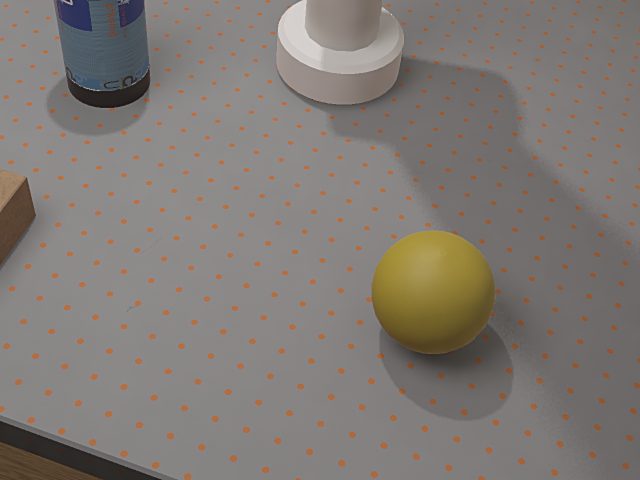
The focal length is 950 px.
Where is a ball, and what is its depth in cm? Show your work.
Position in the image: (433, 292)
Edges: (371, 292), (494, 292)
Size in the image = 494 − 371 = 123 px
Physical size ≈ 6.4 cm
Distance from the camera = focal length × physical size / size in the image = 950 × 6.4 / 123 = 49.4 cm
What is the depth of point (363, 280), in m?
0.56
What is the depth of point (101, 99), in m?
0.63
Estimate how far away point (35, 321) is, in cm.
52.1
